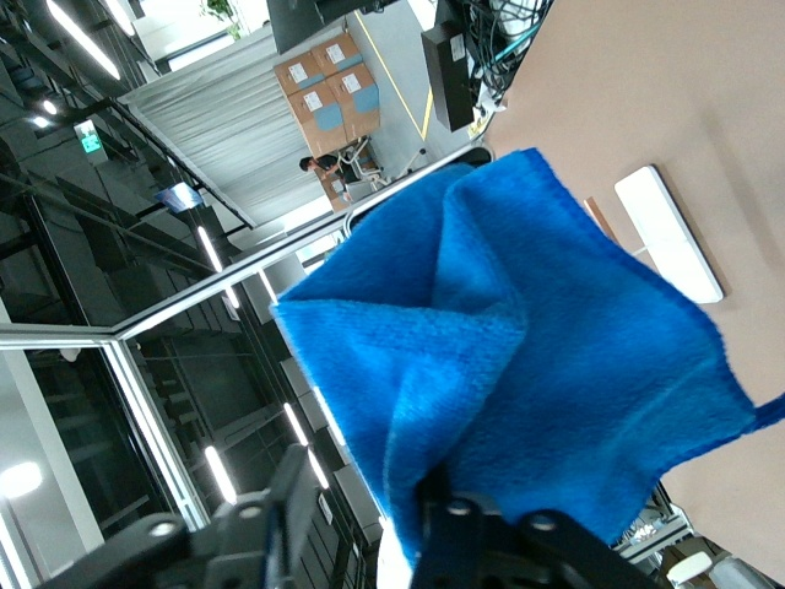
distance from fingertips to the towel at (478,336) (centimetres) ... 7.0
